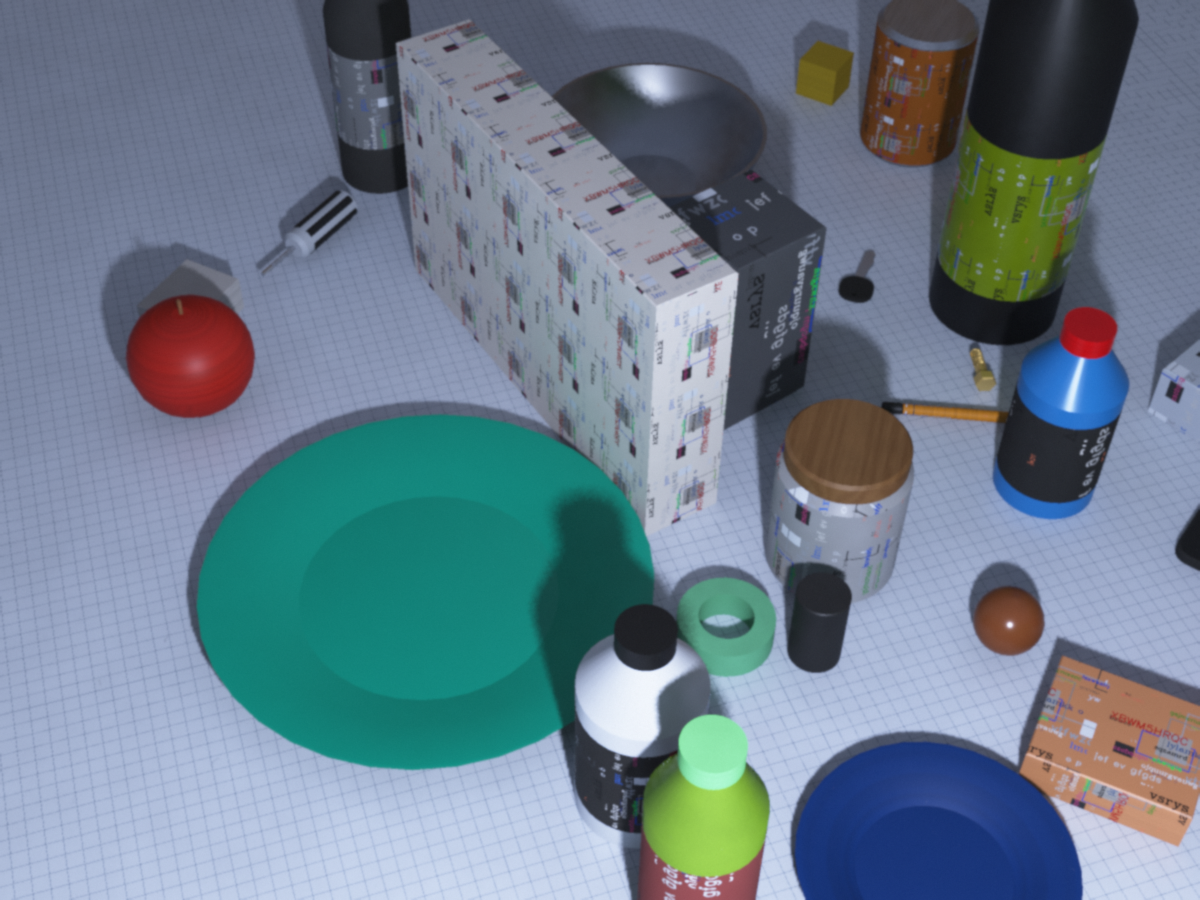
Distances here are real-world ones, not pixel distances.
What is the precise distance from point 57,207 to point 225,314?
0.257 metres

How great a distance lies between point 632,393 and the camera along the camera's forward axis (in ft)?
3.086

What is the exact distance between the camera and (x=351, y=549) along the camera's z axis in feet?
3.257

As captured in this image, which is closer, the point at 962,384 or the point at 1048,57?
the point at 1048,57

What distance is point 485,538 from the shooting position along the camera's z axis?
1.000 meters

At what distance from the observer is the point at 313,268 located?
117.6 centimetres

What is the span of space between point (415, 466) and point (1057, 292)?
1.460 feet

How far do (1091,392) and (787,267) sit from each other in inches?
7.55

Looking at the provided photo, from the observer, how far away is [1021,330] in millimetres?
1122

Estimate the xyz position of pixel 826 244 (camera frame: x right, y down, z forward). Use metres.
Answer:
(0.164, -0.149, 1.202)

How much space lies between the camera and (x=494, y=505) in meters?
1.018

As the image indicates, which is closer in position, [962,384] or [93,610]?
[93,610]

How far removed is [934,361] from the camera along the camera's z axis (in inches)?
44.05

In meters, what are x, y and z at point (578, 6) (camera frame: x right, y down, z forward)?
(-0.018, -0.378, 1.417)

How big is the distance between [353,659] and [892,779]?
0.305m

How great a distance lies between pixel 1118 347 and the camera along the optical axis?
113.1 centimetres

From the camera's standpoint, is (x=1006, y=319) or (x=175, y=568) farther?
(x=1006, y=319)
